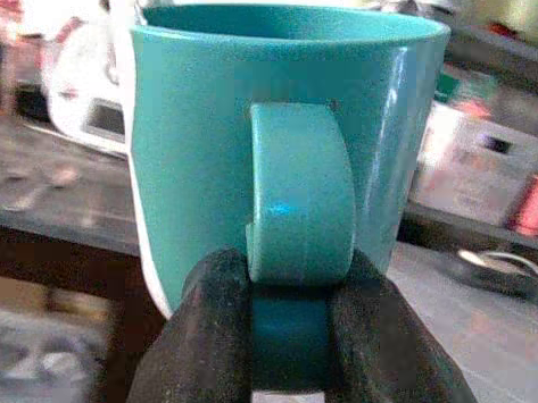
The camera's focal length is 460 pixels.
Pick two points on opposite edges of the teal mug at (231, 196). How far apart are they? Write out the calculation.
Physical size ≈ 6.7 cm
Edge pixels: (134, 194), (405, 201)
Size in pixels = sqrt((405 - 134)^2 + (201 - 194)^2) = 271 px
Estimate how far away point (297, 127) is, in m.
0.079
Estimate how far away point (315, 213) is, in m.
0.070
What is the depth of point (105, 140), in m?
0.857
